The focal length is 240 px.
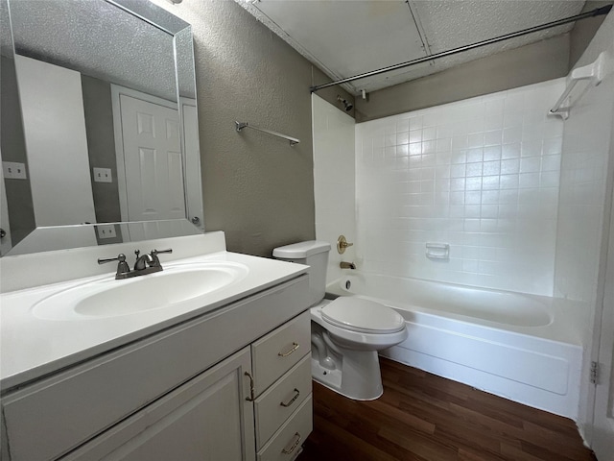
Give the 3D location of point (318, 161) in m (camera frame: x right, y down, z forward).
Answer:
(0.10, -0.55, 1.93)

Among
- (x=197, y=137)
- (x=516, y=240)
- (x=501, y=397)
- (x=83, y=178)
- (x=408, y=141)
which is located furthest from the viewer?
(x=408, y=141)

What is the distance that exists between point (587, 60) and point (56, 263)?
2.51 metres

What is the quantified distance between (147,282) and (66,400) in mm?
455

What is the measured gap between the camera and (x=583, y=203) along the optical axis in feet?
4.03

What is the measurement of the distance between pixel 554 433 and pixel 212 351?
1.60 m

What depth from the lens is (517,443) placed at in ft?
3.54

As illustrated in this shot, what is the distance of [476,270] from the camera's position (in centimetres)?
197

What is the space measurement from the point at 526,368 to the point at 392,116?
203 cm

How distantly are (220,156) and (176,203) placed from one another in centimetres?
33

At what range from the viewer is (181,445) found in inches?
22.5

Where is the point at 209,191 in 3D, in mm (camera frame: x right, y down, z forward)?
(-472, -188, 1177)

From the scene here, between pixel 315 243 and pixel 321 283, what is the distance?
0.27 metres

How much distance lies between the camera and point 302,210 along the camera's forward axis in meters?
1.79

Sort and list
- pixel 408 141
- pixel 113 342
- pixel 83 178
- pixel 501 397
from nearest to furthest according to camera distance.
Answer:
pixel 113 342
pixel 83 178
pixel 501 397
pixel 408 141

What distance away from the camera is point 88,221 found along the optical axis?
0.82m

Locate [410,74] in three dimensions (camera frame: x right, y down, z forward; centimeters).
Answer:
(85, -128, 200)

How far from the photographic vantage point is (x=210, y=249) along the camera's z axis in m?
1.15

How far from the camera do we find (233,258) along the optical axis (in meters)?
1.06

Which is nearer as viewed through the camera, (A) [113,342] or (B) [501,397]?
(A) [113,342]

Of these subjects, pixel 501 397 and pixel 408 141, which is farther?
pixel 408 141

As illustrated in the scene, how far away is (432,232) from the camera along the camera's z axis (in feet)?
6.99

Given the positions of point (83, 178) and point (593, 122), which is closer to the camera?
point (83, 178)
